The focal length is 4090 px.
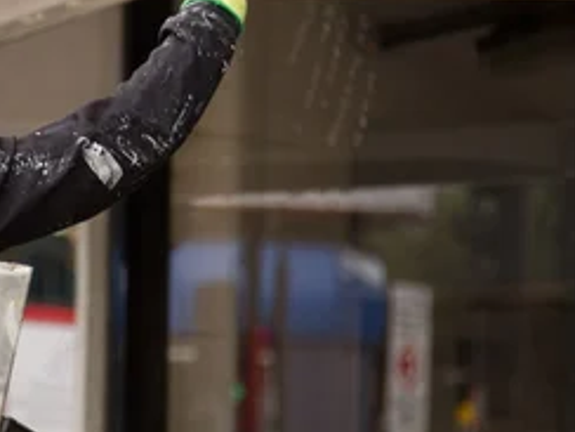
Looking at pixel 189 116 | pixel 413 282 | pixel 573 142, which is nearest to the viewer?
pixel 189 116

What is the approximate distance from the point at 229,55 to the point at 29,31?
19.5ft

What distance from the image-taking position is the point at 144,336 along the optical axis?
12579mm

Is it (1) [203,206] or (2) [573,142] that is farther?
(1) [203,206]

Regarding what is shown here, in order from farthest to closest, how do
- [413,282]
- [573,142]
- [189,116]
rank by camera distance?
[413,282] → [573,142] → [189,116]

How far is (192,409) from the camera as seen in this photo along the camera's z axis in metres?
12.4

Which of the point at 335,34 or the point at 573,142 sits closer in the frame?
the point at 573,142

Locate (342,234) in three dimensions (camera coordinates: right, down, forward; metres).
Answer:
(0.16, 0.05, 11.65)

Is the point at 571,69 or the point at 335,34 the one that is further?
the point at 335,34

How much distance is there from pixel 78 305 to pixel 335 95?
184cm

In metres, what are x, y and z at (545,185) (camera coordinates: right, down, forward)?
(0.62, -0.07, 9.75)

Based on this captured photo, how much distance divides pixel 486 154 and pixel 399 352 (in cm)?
72

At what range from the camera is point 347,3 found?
10991 mm

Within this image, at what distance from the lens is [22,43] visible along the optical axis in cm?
1198

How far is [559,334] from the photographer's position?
31.3 feet

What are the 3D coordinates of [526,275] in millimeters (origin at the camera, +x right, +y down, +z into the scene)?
(588, 145, 10049)

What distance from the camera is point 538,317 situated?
9841mm

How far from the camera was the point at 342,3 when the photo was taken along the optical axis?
36.1 feet

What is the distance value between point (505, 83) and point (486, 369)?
2.70 ft

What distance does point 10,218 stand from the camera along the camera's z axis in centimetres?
516

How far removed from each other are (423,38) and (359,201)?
836mm

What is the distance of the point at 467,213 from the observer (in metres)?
10.8

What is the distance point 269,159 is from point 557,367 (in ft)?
8.45
